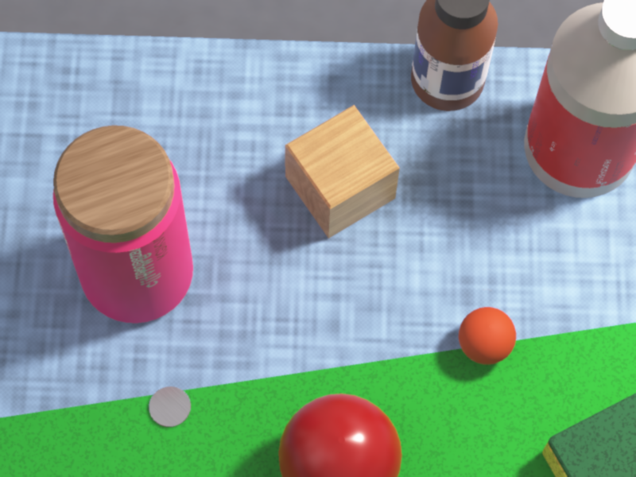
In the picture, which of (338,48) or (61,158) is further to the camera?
(338,48)

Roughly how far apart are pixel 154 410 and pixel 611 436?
0.838 ft

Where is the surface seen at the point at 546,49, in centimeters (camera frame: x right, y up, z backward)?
(14.2, 11.7, -102.6)

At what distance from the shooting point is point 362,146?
3.110 feet

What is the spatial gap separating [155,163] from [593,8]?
25.2 cm

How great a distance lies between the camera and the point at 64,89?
3.321 ft

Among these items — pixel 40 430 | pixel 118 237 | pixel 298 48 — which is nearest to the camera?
pixel 118 237

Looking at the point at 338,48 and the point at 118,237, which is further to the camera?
the point at 338,48

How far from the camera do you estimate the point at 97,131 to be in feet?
2.784

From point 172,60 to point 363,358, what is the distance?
224mm

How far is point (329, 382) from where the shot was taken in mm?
945

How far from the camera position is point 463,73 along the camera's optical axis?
96.4 centimetres

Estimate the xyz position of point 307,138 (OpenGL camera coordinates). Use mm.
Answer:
(-6, 57, -949)

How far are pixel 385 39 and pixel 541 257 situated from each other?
0.446 meters

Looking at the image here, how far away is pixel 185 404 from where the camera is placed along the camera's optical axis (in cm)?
93.8

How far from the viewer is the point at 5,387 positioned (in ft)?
3.092

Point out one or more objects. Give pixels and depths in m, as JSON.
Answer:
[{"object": "coin", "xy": [169, 406], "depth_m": 0.937}, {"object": "ball", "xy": [339, 440], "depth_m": 0.864}]

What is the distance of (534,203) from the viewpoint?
988mm
